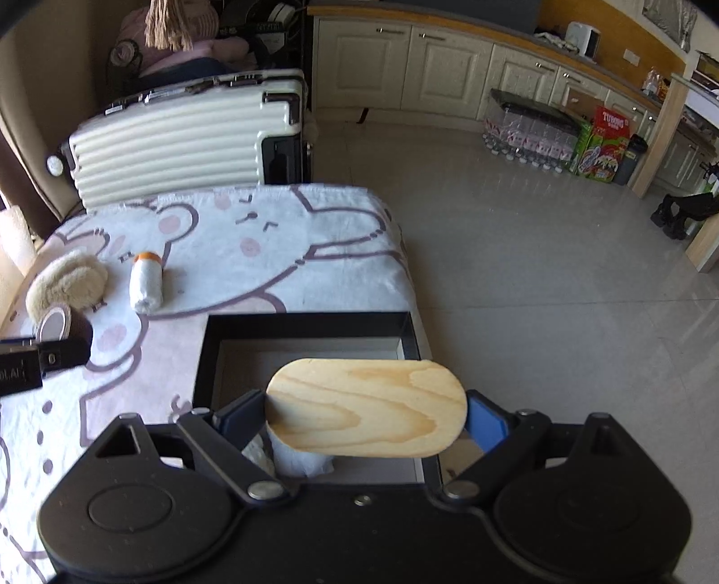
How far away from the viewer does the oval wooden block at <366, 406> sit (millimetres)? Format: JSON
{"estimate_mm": 124}
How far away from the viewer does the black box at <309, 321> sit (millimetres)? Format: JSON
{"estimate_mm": 321}
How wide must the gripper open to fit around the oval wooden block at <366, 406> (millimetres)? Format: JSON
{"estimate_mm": 40}
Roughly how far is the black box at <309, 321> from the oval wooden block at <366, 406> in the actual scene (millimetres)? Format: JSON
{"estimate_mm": 206}
